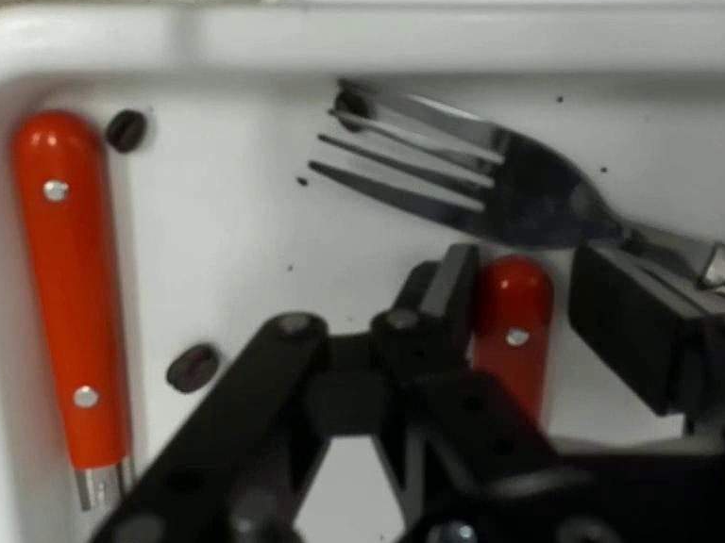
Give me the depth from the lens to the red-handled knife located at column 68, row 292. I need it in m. Estimated at 0.15 m.
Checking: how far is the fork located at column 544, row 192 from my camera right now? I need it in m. Roughly 0.15 m from the viewpoint.
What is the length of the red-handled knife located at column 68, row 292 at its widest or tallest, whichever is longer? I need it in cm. Probably 8 cm.
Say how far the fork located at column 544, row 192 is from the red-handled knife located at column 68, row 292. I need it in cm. They're about 11 cm apart.
